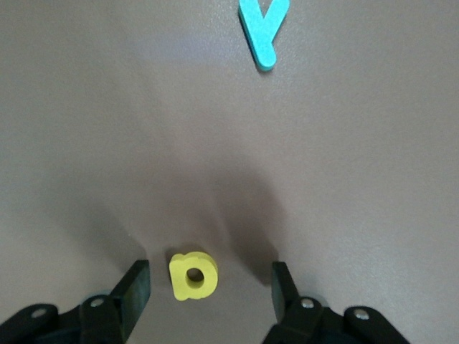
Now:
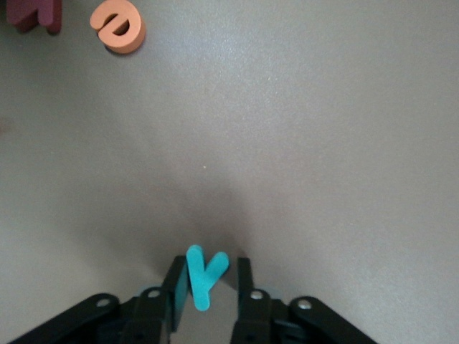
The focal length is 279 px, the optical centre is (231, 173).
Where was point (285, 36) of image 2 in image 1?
out of view
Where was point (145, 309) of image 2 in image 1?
on the gripper
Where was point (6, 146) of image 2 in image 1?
out of view
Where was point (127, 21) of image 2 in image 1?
out of view
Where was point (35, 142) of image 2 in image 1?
out of view
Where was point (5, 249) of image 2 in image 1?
out of view
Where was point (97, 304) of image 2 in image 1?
on the gripper
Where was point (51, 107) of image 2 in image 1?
out of view
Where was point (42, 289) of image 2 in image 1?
[85, 32]
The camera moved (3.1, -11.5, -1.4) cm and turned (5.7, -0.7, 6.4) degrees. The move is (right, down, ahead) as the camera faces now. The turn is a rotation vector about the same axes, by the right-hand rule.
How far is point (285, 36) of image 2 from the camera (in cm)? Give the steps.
Match in image 1: out of view, so can't triangulate
Estimated depth ≈ 15.4 cm
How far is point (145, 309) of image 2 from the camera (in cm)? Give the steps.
Match in image 1: it moves with the camera, so can't triangulate
Estimated depth ≈ 10.8 cm
